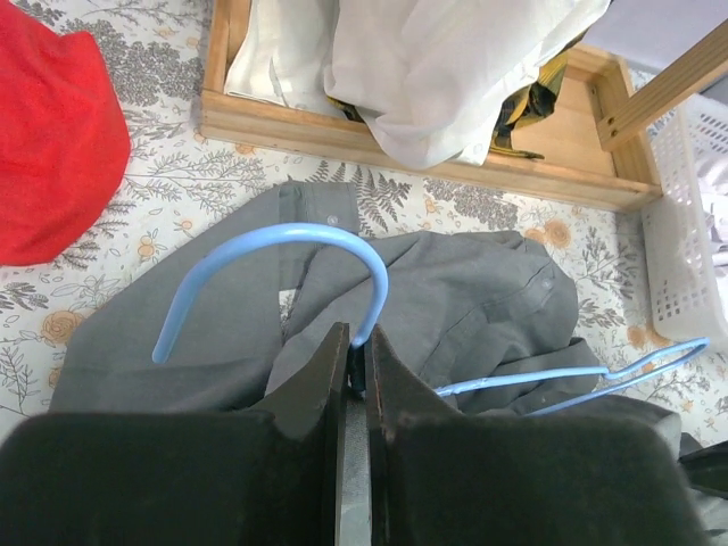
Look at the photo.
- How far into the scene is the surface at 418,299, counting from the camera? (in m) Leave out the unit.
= 0.382
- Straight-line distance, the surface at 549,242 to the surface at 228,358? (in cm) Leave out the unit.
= 40.3
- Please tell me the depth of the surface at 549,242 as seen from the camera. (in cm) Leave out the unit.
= 54.8
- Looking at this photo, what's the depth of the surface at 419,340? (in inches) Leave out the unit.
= 15.3
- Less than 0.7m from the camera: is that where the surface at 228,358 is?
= yes
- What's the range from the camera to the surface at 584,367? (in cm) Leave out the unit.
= 42.6
